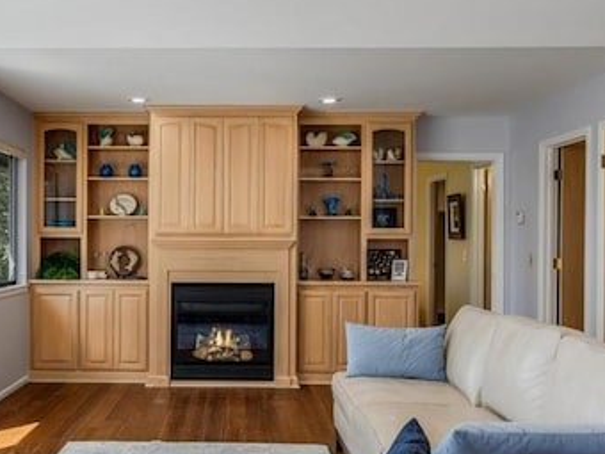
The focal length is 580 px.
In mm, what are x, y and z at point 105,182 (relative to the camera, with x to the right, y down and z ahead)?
(-1922, -434, 5395)

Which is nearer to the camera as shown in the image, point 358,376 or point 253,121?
point 358,376

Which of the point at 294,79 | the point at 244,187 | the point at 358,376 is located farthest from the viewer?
the point at 244,187

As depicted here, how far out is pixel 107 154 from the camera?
17.6ft

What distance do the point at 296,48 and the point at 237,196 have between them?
1.78 metres

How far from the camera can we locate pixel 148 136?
17.5ft

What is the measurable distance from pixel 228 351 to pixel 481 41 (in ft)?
10.2

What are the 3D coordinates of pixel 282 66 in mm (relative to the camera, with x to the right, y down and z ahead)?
(-155, -1065, 3889)

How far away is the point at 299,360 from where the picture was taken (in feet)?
17.0

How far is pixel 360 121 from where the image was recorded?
544cm

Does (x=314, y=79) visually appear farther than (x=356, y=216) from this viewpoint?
No

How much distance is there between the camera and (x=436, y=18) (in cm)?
341

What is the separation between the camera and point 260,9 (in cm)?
321

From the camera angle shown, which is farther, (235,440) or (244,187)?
(244,187)

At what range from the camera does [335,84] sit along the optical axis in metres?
4.42

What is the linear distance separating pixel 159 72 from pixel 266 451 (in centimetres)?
258

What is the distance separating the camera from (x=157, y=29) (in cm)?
328

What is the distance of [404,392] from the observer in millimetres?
3062

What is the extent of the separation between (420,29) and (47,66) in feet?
7.82

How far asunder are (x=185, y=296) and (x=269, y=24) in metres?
2.54

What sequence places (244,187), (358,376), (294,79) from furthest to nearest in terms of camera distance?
(244,187) > (294,79) > (358,376)

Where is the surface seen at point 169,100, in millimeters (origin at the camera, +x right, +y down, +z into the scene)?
(-1120, -1055, 4728)

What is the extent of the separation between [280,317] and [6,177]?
2.68 metres
